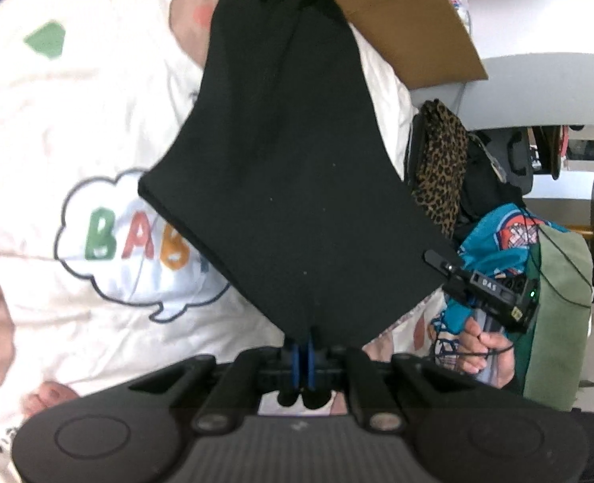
Question: which one closer to camera, the spot at (135, 217) or the spot at (226, 325)?
A) the spot at (226, 325) B) the spot at (135, 217)
Answer: B

Question: Is the spot at (161, 317) in excess of 11 cm from the lens?
A) No B) Yes
Answer: B

Question: I want to know how far the spot at (154, 377) is from the camera.
A) 7.5 cm B) 16.0 cm C) 34.0 cm
Answer: A

Question: The spot at (253, 130) nearer to the lens than the spot at (508, 273)?
A) No B) Yes
Answer: B

Question: Give me the range from the camera to the spot at (294, 50).
A) 31.0 cm B) 22.1 cm
Answer: A

